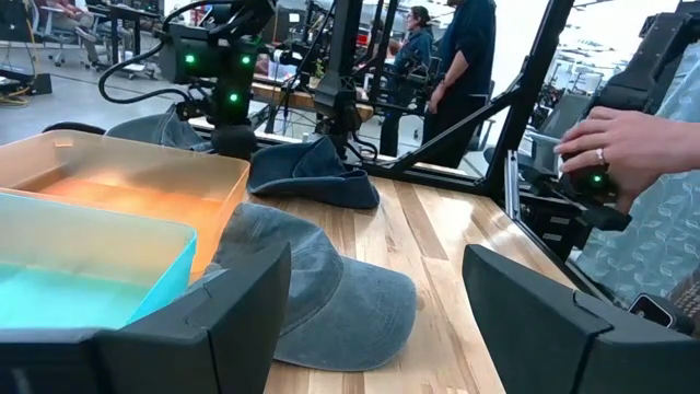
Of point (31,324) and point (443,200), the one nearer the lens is point (31,324).
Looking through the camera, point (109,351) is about 3cm away.
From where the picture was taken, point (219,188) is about 50cm away.
